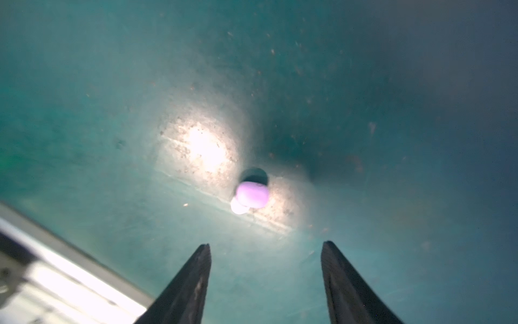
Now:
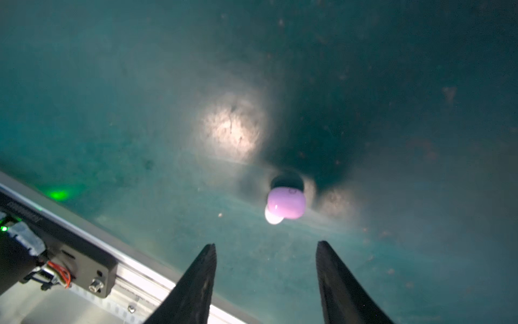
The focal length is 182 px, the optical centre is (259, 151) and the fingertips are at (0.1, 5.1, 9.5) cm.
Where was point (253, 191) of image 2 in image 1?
[223, 183]
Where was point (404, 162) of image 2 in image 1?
[342, 172]
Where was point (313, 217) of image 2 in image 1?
[272, 212]
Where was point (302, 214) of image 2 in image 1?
[264, 208]
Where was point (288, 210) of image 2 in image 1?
[255, 203]
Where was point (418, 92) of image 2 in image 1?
[354, 122]
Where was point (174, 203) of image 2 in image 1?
[137, 188]
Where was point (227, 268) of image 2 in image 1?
[180, 264]
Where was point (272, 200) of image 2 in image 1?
[242, 192]
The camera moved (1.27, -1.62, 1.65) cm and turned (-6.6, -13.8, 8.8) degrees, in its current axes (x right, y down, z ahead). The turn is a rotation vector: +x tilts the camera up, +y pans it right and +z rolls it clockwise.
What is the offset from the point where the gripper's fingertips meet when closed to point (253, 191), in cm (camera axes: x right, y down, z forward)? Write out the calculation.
In image 1: (223, 183)
Lens distortion: small
With the camera's turn undone = (223, 183) rotated by (6.6, 13.8, -8.8) degrees = (271, 163)
Shift in y = 163 - 191 = -28 px
Pixels from centre = 163 - 151 = 12 px
Depth = (focal length * move down - pixels from centre * move ahead) / shift = (182 * (-1.62) - 12 * 1.65) / (-28) = (-294.84 - 19.8) / (-28) = -314.64 / (-28) = 11.2 cm
Right of the camera ~ -0.4 cm
Down from the camera ~ 2.3 cm
Offset = (right, down, depth) - fingertips = (-0.4, 2.3, 11.2) - (0.1, 5.1, 9.5) = (-0.5, -2.8, 1.7) cm
Between the fingers? no
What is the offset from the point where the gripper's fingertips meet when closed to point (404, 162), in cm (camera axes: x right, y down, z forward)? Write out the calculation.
In image 1: (342, 172)
Lens distortion: small
With the camera's turn undone = (342, 172) rotated by (6.6, 13.8, -8.8) degrees = (403, 134)
Shift in y = 134 - 162 = -28 px
Pixels from centre = 134 - 151 = -17 px
Depth = (focal length * move down - pixels from centre * move ahead) / shift = (182 * (-1.62) - (-17) * 1.65) / (-28) = (-294.84 - (-28.05)) / (-28) = -266.79 / (-28) = 9.5 cm
Right of the camera = (x - centre x) * depth / focal length = (404 - 259) * 9.5 / 182 = 7.6 cm
Down from the camera = (y - centre y) * depth / focal length = (162 - 151) * 9.5 / 182 = 0.6 cm
Offset = (right, down, depth) - fingertips = (7.6, 0.6, 9.5) - (0.1, 5.1, 9.5) = (7.5, -4.5, 0.0) cm
Between the fingers? no
